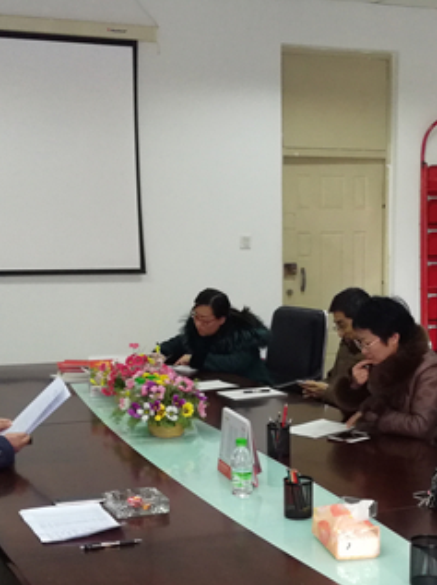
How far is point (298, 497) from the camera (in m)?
2.797
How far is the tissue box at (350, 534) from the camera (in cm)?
260.4
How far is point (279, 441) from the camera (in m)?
3.357
